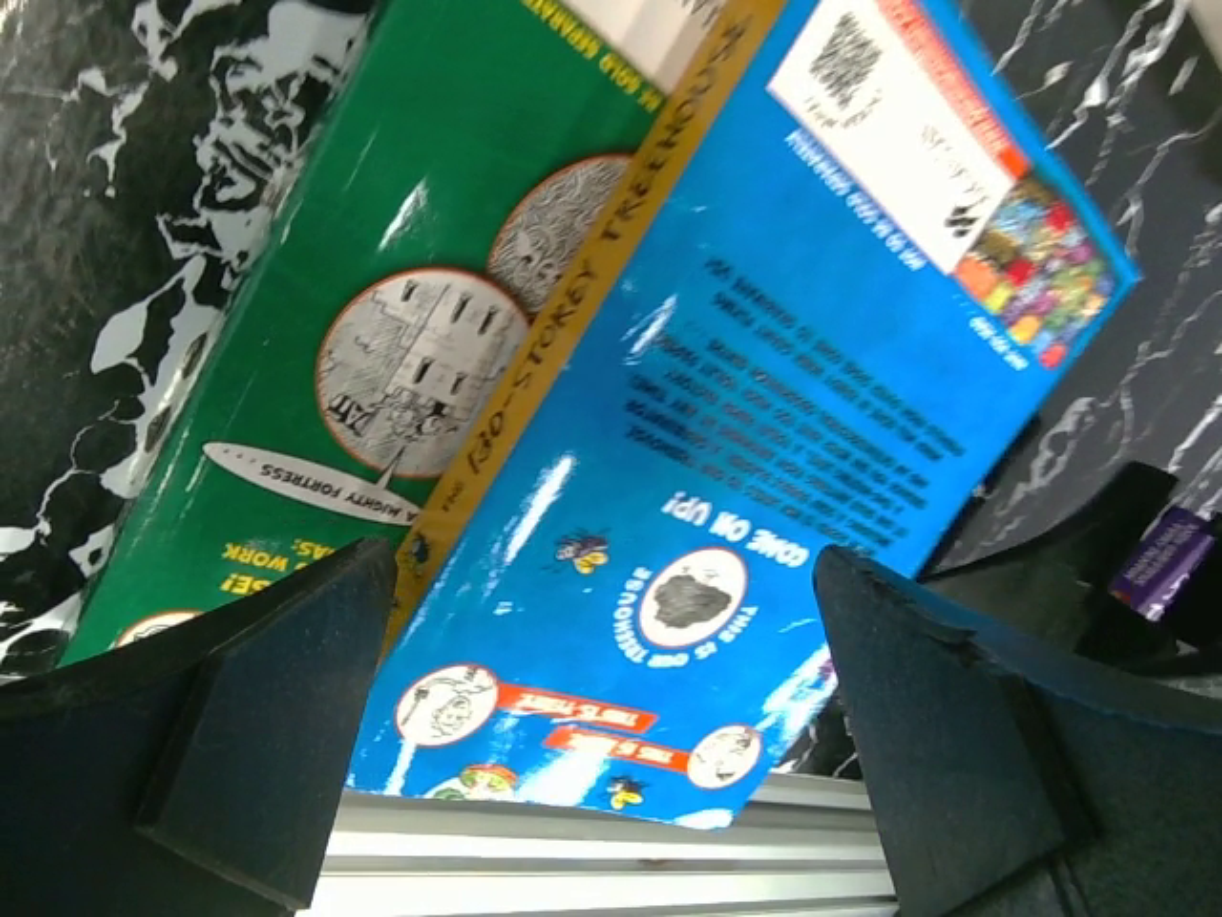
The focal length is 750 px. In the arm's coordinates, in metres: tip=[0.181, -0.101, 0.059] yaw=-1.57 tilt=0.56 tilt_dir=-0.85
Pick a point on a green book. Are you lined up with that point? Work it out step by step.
Green book: at (482, 134)
Going straight down, the gripper lands at: (585, 538)
Gap right in the picture ≈ -0.012 m
Gap up in the picture ≈ 0.077 m
Picture right, in the arm's axes = (cos(yaw), sin(yaw)) = (cos(-1.57), sin(-1.57)) = (0.001, -1.000)
Picture up, in the arm's axes = (-sin(yaw), cos(yaw)) = (1.000, 0.001)
Move = gap right · picture right + gap up · picture up = -0.012 · (0.001, -1.000) + 0.077 · (1.000, 0.001) = (0.077, 0.012) m
New position = tip + move = (0.181, -0.101) + (0.077, 0.012) = (0.258, -0.089) m
Distance to move = √(0.077² + 0.012²) = 0.078 m
Lined up (within 0.02 m)? 0.078 ≥ 0.02, so no
